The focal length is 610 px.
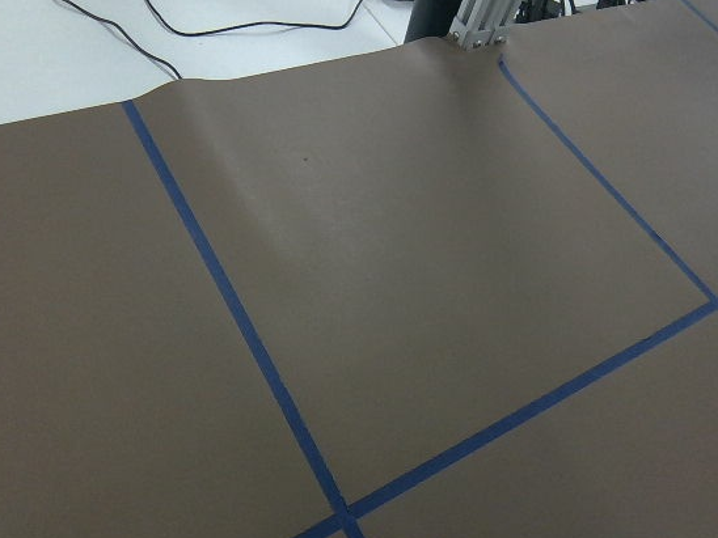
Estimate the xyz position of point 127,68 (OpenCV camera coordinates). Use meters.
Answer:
(-0.269, -0.233, 0.717)

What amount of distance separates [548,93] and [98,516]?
595 millimetres

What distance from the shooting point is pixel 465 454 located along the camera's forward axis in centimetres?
42.0

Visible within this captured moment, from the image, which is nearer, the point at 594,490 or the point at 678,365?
the point at 594,490

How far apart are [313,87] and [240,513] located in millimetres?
404

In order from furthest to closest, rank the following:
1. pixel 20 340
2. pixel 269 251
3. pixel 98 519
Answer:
1. pixel 269 251
2. pixel 20 340
3. pixel 98 519

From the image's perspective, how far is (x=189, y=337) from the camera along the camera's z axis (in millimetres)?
428

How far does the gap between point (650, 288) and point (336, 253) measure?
0.942 ft

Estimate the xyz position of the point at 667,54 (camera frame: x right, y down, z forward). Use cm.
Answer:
(39.6, -27.6, 78.4)

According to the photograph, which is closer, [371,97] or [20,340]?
[20,340]

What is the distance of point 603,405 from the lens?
0.466m

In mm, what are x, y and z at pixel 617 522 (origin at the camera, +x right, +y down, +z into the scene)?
(179, 176, 415)

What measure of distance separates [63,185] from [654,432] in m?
0.495

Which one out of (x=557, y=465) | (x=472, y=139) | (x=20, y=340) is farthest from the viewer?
(x=472, y=139)

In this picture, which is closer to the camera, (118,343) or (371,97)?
(118,343)

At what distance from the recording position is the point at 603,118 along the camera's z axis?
0.676 meters

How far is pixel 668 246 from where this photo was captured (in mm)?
583

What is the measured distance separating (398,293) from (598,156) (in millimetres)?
299

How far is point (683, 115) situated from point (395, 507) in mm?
586

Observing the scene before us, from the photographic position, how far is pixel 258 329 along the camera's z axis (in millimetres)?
442

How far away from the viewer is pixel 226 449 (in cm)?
38.9

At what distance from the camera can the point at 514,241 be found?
544 mm

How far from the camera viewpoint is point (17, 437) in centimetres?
36.7
